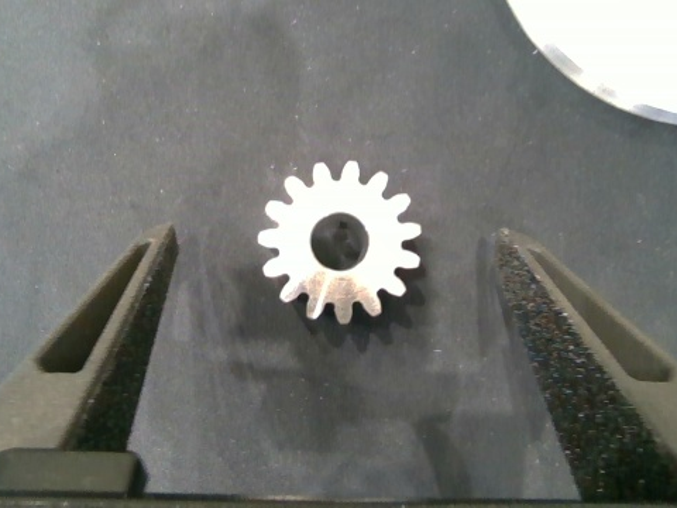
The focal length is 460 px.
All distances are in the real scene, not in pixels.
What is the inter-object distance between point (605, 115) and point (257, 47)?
112 millimetres

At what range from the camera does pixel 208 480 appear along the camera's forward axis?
0.138 m

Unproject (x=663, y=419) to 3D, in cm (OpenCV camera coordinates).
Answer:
(5.0, 2.5, 7.5)

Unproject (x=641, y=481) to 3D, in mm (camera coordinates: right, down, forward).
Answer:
(47, 35, 75)

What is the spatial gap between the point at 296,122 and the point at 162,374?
0.090m

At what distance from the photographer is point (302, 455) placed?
0.140 metres

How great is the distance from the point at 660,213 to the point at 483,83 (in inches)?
2.68

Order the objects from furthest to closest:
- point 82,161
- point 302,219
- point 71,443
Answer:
point 82,161
point 302,219
point 71,443

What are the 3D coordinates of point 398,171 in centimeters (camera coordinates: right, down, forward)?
(1.8, -2.6, 14.5)

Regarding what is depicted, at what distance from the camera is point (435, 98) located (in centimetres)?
14.7

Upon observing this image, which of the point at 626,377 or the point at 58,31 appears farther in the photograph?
the point at 58,31

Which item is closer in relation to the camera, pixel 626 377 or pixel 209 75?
pixel 626 377

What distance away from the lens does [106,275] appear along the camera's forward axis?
0.316 feet

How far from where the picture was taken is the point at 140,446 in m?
0.137

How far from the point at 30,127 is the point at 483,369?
16.2 cm

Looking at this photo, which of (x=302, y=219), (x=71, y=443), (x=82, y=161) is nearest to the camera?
(x=71, y=443)

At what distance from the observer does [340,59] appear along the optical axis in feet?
0.475

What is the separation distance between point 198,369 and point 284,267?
0.049 meters

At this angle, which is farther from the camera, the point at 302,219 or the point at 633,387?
the point at 302,219

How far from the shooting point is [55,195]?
0.137 m

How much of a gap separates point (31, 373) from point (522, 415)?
0.438 feet

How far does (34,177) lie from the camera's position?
0.137 m

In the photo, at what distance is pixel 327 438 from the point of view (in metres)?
0.141
